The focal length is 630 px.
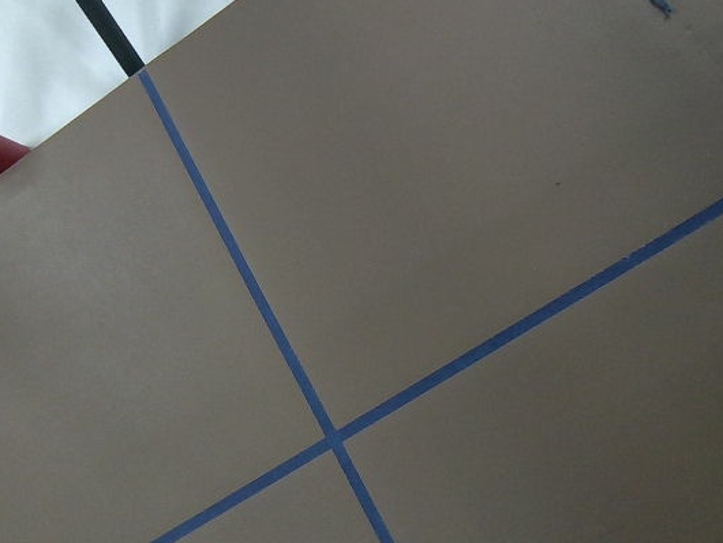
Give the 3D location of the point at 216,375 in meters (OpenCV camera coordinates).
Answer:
(-0.126, 0.091, 0.553)

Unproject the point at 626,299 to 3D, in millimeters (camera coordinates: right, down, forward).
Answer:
(197, 21, 474)

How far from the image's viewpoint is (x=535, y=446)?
18.74 inches

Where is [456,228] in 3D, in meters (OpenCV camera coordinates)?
(0.077, -0.035, 0.516)

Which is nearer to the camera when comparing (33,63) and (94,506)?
(94,506)

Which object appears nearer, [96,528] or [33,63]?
[96,528]

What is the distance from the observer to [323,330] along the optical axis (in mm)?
533

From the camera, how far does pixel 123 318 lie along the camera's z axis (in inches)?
23.06

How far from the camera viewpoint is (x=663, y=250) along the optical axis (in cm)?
47.2

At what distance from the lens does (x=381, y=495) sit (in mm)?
501

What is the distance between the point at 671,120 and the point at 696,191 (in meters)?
0.06

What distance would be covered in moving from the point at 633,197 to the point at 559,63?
125 millimetres

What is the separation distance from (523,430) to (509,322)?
81mm

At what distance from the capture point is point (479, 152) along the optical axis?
0.52m

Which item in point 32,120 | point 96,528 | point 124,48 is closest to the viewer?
point 96,528

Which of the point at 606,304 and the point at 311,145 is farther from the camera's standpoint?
the point at 311,145

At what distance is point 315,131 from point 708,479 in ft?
1.34

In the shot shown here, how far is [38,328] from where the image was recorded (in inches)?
23.99

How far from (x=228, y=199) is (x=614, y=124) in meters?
0.33

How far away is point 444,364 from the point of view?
503mm

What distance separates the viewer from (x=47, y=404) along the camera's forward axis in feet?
1.95

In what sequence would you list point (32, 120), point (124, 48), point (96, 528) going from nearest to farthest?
1. point (96, 528)
2. point (124, 48)
3. point (32, 120)

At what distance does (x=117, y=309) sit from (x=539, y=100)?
16.38 inches
